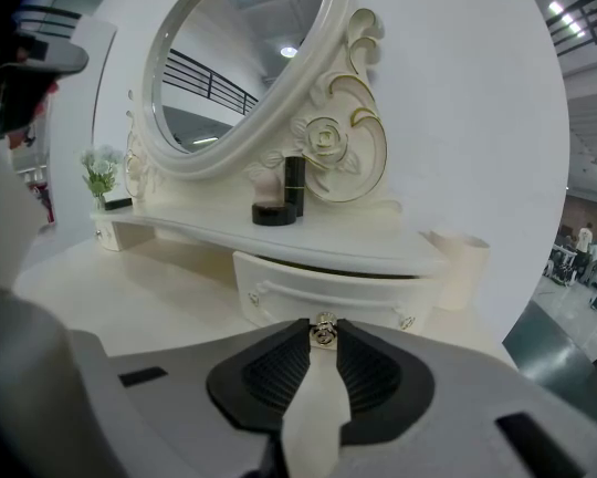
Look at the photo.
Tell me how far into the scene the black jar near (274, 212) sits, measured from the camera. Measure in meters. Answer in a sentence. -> In this image, the depth of the black jar near (274, 212) is roughly 0.168 m.
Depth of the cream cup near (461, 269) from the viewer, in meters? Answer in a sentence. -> The cream cup near (461, 269) lies at roughly 0.121 m from the camera.
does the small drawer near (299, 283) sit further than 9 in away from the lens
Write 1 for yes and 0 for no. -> 0
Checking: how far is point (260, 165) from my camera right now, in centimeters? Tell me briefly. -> Looking through the camera, point (260, 165) is about 24.4 cm away.
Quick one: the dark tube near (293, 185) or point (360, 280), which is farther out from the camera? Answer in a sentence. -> Between point (360, 280) and the dark tube near (293, 185), the one lying at greater depth is the dark tube near (293, 185).
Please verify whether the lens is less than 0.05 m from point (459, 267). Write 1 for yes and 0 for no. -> 0
